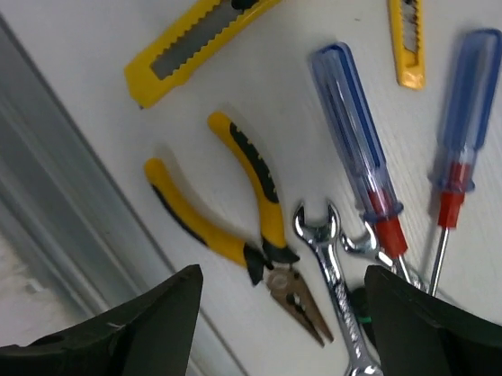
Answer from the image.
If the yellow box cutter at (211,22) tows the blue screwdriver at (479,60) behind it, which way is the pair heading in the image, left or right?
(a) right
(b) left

b

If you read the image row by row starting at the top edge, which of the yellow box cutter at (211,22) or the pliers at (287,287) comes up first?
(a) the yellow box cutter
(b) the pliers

a

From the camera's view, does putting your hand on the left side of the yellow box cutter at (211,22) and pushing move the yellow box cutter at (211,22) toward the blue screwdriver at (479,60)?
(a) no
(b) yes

b

